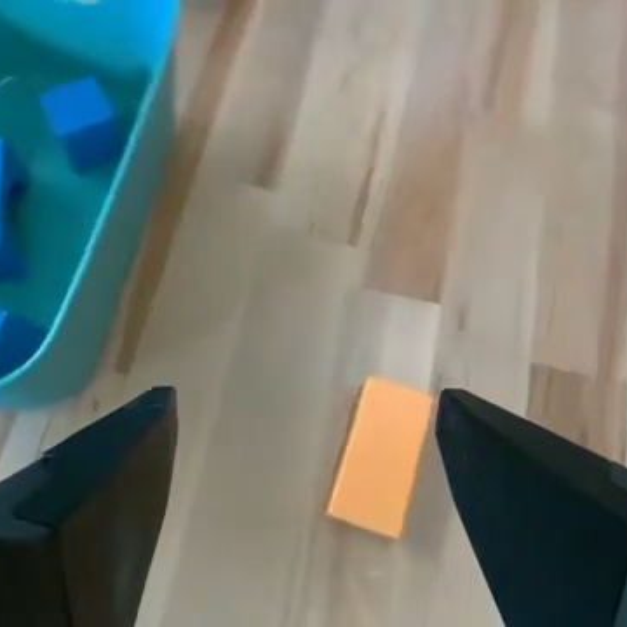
Give the true size of the orange block along its longest axis. [cm] Leave out the unit.
Answer:
6
Grasp planning: width of the orange block? [cm] Leave out the unit.
Answer:
3
What's the range from the camera to the orange block? [cm] Leave out the unit.
Answer:
23
